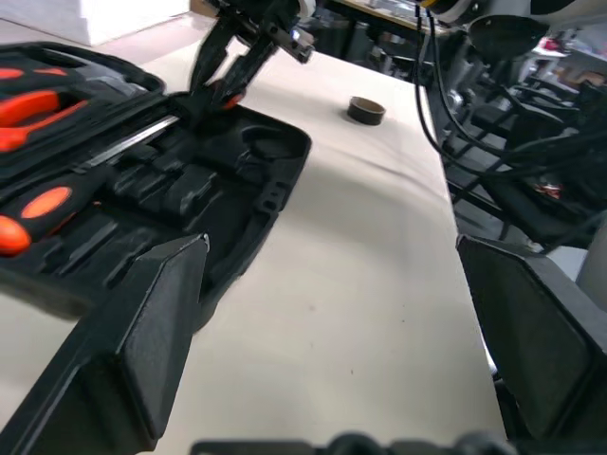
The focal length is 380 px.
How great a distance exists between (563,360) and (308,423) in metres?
0.127

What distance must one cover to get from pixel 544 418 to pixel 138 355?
0.073 metres

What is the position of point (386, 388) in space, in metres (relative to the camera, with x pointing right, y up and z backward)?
(0.041, -0.081, -0.189)

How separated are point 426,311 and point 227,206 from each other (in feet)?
0.482

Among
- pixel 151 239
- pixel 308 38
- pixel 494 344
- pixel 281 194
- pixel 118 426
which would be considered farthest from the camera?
pixel 308 38

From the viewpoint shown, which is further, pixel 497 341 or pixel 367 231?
pixel 367 231

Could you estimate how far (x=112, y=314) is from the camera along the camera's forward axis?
2.51 inches

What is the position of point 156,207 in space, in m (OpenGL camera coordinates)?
(-0.088, 0.013, -0.222)

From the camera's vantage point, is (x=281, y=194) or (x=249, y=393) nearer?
(x=249, y=393)

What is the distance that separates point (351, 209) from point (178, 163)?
0.456 feet

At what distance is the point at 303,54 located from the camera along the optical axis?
1.013 ft

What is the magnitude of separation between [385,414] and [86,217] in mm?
187

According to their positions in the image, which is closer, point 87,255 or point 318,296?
point 87,255

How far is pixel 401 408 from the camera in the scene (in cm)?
18.2

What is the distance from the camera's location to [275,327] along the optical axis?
20.0cm

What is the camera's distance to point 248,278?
221 mm

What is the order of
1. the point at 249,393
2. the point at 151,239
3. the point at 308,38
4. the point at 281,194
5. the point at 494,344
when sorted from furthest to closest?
the point at 308,38, the point at 281,194, the point at 151,239, the point at 249,393, the point at 494,344

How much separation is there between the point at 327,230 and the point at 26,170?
188 millimetres

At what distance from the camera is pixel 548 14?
296mm

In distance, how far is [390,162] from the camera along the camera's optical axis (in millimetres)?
402

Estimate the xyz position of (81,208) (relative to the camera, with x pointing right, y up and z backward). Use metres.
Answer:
(-0.123, 0.011, -0.205)

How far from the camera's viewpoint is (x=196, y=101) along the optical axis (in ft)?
1.020

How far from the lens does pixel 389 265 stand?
267 mm
